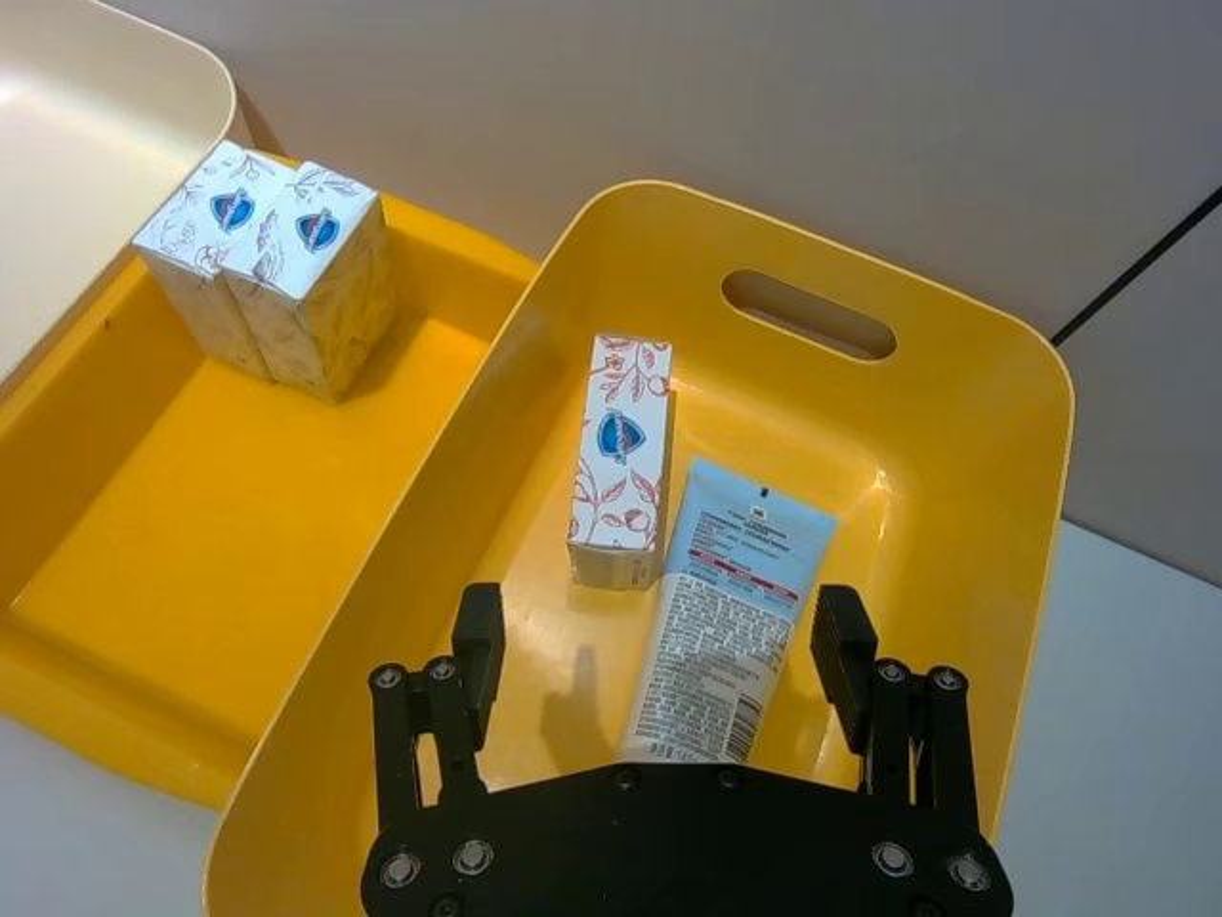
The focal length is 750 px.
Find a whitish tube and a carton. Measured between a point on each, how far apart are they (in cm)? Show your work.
Whitish tube: at (732, 608), depth ≈ 32.2 cm
Carton: at (621, 459), depth ≈ 30.7 cm
Gap in the image plane ≈ 8.0 cm
Depth gap = 32.2 − 30.7 = 1.5 cm
Straight-line distance = √(gap in the image plane² + depth gap²) = √(8.0² + 1.5²) = 8.1 cm
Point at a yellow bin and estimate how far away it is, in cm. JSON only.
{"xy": [993, 497], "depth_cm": 30.3}
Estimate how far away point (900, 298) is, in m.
0.302
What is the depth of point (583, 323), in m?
0.354
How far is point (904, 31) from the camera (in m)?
0.218
